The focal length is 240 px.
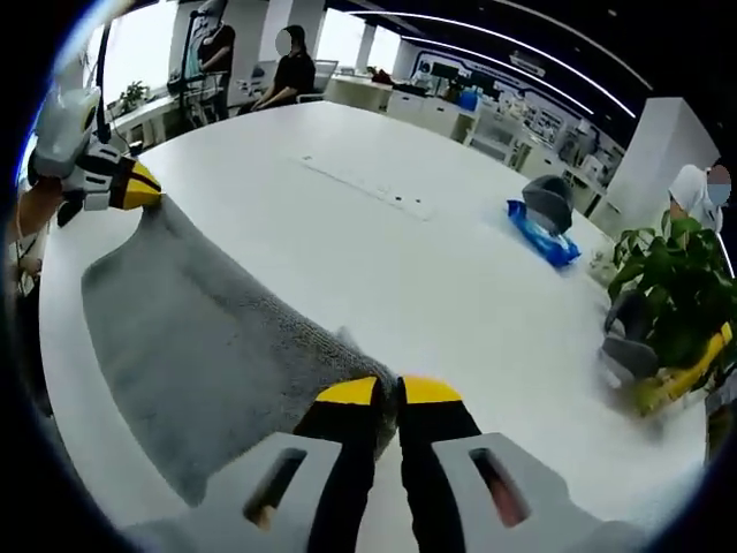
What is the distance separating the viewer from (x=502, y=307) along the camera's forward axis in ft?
0.843

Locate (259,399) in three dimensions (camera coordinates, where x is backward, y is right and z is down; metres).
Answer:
(-0.129, -0.080, 0.085)

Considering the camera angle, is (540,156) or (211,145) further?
(540,156)

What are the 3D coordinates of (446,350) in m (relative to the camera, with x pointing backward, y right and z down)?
(-0.205, 0.059, 0.072)

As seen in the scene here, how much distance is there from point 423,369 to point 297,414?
0.107 metres

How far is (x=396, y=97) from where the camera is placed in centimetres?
214.6

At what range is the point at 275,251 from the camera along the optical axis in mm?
240

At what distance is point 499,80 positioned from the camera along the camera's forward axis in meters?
3.977

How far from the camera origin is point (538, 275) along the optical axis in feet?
1.045

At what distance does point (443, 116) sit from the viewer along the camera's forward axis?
2.057 metres

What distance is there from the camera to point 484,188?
0.498m

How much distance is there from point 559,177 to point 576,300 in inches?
10.77

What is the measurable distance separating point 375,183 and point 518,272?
0.265m

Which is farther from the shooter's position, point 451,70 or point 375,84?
point 451,70

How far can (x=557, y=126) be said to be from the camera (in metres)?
3.918

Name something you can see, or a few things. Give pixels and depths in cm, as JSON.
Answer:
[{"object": "towel", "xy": [196, 346], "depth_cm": 14.0}, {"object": "table", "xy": [347, 254], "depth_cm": 26.1}]

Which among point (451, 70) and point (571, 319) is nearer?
point (571, 319)

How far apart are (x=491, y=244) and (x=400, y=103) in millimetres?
2535
